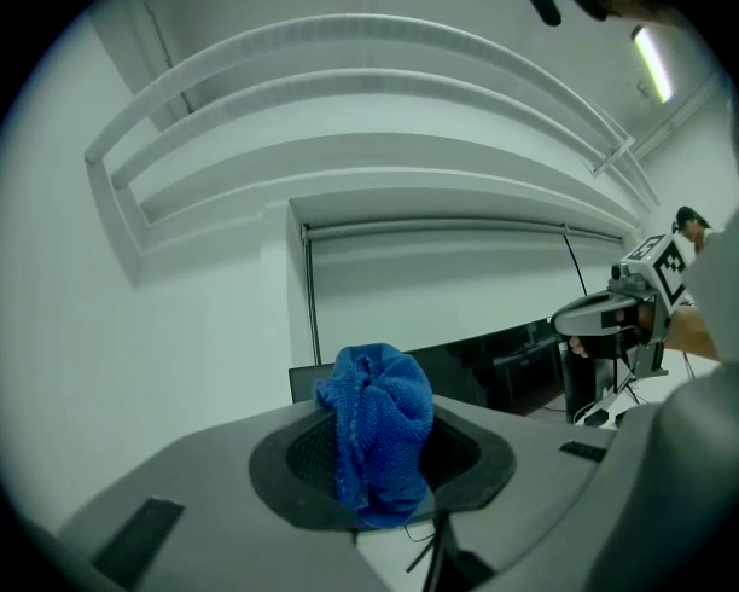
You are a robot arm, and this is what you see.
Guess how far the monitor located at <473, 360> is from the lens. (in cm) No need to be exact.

32 centimeters

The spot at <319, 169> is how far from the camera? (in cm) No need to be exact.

69 centimeters

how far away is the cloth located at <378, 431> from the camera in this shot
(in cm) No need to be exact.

8 centimeters

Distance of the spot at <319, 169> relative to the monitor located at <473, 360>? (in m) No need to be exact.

0.88 meters

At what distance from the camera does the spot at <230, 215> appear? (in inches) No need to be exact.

24 inches

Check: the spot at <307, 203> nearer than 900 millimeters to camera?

Yes

